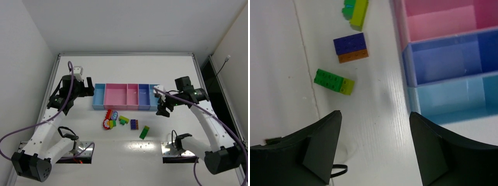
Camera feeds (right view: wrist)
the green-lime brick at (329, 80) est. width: 0.03 m
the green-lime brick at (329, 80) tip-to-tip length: 0.08 m
